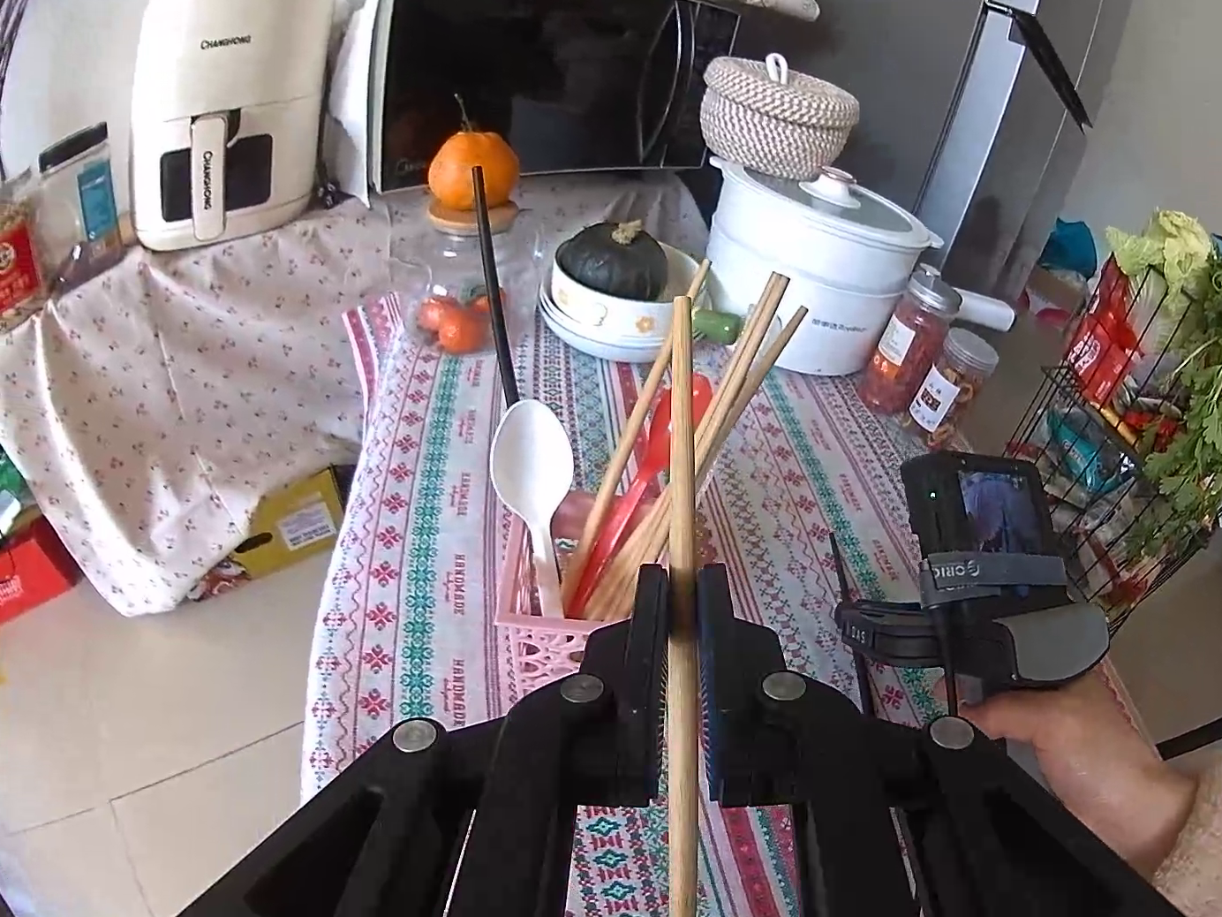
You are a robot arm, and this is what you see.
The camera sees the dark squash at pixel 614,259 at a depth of 46.7 cm.
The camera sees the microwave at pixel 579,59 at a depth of 49.2 cm.
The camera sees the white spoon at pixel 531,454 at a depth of 22.5 cm.
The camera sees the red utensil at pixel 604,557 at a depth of 25.9 cm.
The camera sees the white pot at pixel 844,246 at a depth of 45.8 cm.
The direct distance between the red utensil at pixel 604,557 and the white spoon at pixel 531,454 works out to 6.7 cm.
